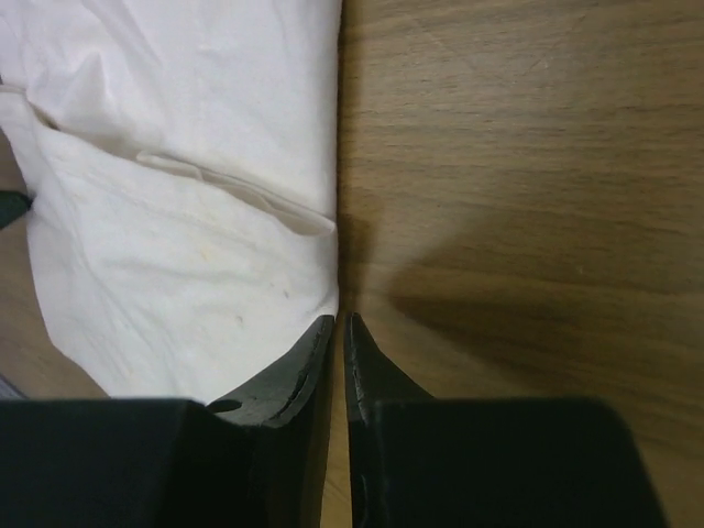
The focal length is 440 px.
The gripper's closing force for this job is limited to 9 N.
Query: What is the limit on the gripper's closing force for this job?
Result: 9 N
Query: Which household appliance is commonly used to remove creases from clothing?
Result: An iron
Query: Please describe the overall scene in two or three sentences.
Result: A folded white fabric with a few faint marks lies on the left side of a brown wood-grain surface. Two dark gripper fingers extend from the bottom of the view, with their tips close to the edge of the fabric. The right side of the surface is mostly clear, apart from a soft shadow.
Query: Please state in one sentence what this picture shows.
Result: The picture shows a dark two-fingered gripper positioned at the edge of a white cloth on a brown wood-grain surface.
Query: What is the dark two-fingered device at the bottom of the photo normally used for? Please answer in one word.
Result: Gripping
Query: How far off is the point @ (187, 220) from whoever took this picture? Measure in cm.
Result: 19.2 centimetres.
